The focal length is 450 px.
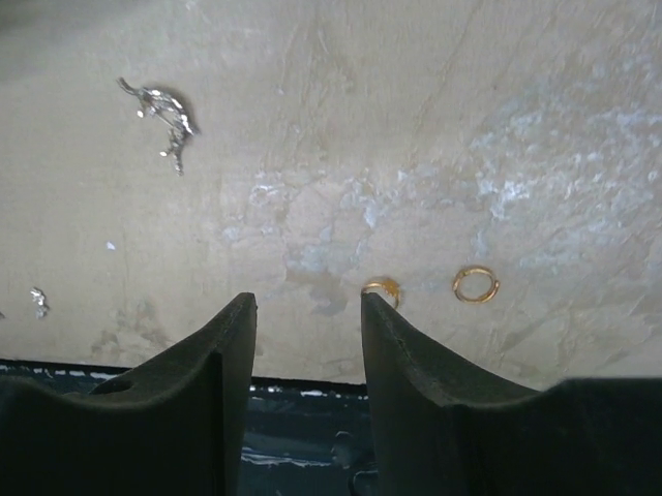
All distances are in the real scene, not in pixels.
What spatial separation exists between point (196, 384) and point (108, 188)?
0.21m

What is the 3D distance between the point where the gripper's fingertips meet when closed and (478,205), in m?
0.11

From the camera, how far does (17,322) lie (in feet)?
1.03

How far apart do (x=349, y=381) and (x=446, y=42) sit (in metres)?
0.20

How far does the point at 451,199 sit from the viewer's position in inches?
8.65

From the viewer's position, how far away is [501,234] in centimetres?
22.3

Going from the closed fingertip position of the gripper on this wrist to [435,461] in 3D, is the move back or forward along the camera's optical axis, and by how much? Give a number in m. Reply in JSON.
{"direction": "back", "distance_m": 0.089}

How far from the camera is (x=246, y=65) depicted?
20.8cm

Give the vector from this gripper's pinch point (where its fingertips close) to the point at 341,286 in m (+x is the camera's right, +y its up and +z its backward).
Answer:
(0.014, -0.004, -0.103)

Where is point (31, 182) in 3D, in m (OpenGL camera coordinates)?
(-0.178, 0.039, -0.258)

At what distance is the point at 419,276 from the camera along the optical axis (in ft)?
0.79

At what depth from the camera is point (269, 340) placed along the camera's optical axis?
27.8cm

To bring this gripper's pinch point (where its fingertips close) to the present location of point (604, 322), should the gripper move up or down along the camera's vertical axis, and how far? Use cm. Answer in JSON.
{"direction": "down", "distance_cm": 2.1}

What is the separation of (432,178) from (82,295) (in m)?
0.23

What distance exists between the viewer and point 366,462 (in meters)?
0.30

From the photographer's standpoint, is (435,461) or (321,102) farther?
(321,102)

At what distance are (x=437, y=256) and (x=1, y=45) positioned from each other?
0.819ft

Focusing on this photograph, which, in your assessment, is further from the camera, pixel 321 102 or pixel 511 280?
pixel 511 280

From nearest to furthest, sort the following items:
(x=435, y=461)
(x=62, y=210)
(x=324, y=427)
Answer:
(x=435, y=461) < (x=62, y=210) < (x=324, y=427)

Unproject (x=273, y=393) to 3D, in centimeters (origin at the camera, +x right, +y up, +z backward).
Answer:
(-3.8, -9.6, -29.4)

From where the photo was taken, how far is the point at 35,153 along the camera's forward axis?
249 mm

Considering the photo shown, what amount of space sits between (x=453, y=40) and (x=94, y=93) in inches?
6.97

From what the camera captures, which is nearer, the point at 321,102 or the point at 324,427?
the point at 321,102

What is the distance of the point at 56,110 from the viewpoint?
0.23 m

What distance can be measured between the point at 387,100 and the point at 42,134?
0.19 m

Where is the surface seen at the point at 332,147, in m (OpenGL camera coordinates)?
(0.000, 0.049, -0.218)

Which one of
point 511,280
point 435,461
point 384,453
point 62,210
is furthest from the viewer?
point 62,210
